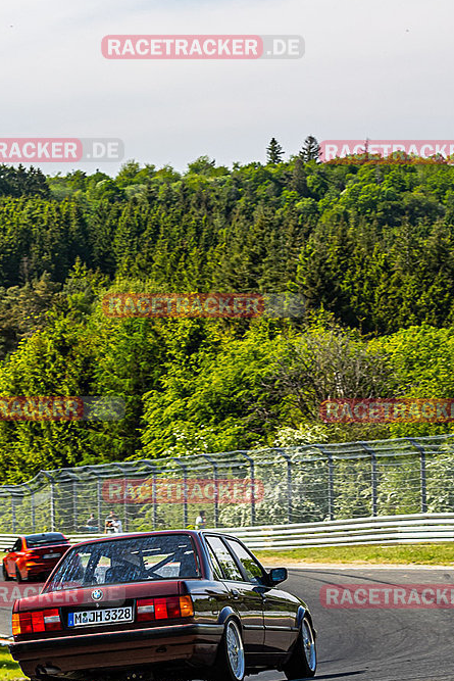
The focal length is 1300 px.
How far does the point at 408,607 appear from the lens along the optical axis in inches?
743

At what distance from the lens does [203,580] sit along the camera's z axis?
10596mm

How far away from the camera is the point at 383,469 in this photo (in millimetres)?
33185

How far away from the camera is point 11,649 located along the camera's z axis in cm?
1064

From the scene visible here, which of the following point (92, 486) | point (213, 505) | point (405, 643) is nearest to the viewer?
point (405, 643)

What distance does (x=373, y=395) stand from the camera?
3041 inches

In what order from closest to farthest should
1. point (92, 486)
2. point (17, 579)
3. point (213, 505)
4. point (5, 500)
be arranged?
point (17, 579) → point (213, 505) → point (92, 486) → point (5, 500)

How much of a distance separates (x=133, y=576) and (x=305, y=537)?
82.5 ft

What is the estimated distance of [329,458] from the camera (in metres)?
35.0

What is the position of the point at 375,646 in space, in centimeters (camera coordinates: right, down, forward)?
(166, 342, 1465)

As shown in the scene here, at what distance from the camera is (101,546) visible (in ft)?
36.0

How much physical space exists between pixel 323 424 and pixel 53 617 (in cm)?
5411

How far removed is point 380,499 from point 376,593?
11.8 metres

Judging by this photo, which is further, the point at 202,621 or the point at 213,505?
the point at 213,505

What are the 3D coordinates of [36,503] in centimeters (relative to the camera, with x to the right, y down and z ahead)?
(-732, 627, 4992)

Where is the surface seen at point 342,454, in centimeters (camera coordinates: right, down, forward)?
(305, 303, 3466)

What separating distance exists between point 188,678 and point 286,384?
2721 inches

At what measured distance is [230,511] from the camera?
38.5 metres

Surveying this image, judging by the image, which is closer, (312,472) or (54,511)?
(312,472)

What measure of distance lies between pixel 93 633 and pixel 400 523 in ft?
74.4

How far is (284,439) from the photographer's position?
60.7 metres

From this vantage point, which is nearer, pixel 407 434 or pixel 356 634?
pixel 356 634

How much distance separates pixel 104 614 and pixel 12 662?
7522mm
